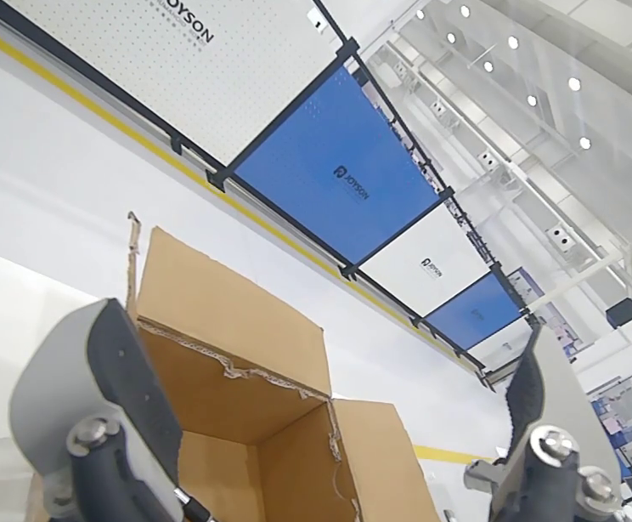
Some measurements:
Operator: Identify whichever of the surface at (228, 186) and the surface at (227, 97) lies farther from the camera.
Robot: Between the surface at (228, 186) and the surface at (227, 97), the object deeper in the scene is the surface at (228, 186).
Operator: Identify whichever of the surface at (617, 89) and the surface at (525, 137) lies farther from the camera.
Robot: Between the surface at (617, 89) and the surface at (525, 137), the object deeper in the scene is the surface at (525, 137).
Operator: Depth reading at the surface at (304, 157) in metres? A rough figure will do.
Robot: The distance between the lens and the surface at (304, 157) is 2.7 m.
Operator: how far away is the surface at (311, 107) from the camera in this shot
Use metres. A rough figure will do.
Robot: The surface at (311, 107) appears at a camera distance of 2.5 m.
